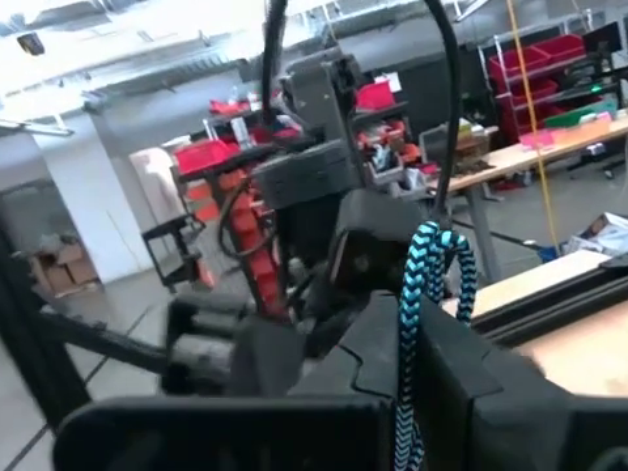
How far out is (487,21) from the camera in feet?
14.616

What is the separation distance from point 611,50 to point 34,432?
17.326ft

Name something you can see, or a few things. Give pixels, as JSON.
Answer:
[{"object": "braided cord", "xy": [424, 280]}]

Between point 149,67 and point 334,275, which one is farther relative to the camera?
point 149,67

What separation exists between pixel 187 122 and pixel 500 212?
3292 mm

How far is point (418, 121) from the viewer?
180.87 inches

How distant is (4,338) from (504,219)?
370.3 cm

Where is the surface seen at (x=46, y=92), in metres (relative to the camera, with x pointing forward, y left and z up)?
(4.392, 2.592, 1.398)

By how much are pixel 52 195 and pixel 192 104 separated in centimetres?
172.9

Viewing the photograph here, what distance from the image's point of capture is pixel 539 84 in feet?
13.727

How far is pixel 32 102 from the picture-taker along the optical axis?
436.0 cm

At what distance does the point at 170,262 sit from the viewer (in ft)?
14.934

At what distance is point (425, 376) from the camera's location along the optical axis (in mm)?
78

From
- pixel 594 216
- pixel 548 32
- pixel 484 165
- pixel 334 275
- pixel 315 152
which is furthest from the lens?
pixel 548 32

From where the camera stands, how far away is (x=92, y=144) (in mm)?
4588

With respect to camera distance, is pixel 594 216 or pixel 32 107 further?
pixel 32 107

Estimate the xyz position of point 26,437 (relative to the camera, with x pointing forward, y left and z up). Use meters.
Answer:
(2.575, 1.630, -1.157)

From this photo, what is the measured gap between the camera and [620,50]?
11.677 ft
